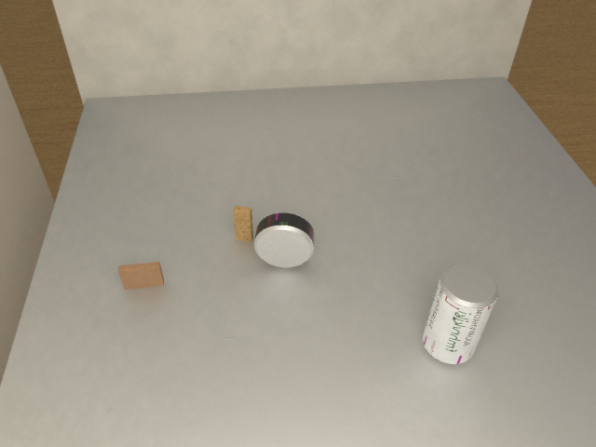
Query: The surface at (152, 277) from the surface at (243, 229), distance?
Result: 15 centimeters
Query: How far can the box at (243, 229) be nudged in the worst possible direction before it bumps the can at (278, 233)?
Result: 2 centimeters
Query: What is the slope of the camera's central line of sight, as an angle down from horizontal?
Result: 43 deg
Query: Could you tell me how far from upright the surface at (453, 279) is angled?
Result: 90 deg
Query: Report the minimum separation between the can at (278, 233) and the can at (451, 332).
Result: 18 centimeters
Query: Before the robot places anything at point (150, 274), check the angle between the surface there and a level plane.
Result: 90 deg
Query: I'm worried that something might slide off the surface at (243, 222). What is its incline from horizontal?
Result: 90 deg
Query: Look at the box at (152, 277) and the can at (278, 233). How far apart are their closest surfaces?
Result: 13 centimeters
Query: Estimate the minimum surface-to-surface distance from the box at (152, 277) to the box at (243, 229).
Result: 13 centimeters
